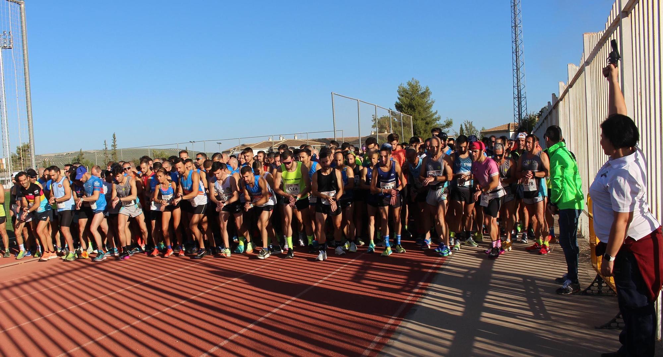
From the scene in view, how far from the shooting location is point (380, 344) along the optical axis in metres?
4.37

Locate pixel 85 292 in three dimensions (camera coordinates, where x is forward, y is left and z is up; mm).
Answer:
(7195, 4124, -1913)

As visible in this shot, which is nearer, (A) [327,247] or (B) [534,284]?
(B) [534,284]

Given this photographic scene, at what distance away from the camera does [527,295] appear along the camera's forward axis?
17.9 ft

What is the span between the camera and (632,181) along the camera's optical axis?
3.14 meters

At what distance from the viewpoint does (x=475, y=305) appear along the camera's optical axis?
520 cm

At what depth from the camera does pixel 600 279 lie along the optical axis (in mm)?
5270

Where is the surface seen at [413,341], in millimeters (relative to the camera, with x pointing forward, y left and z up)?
(4359, -831, -1661)

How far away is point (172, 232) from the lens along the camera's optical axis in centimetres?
1008

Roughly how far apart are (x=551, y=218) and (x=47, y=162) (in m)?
27.7

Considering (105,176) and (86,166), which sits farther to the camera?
(86,166)

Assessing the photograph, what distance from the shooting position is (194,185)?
9086 millimetres

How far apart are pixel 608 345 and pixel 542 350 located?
0.62m

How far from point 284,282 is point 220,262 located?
233cm

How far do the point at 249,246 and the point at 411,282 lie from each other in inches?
168

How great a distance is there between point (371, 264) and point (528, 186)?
10.3ft

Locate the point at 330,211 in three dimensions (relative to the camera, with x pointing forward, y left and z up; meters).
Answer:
(8.35, 0.02, -0.65)

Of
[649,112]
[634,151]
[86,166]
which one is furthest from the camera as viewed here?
[86,166]

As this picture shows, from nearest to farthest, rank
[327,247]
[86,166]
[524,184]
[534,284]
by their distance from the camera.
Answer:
[534,284], [524,184], [327,247], [86,166]

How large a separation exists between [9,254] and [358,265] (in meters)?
9.20

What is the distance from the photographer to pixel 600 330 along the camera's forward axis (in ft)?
14.1

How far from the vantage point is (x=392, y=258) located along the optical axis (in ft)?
25.8

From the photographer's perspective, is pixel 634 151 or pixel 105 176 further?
pixel 105 176
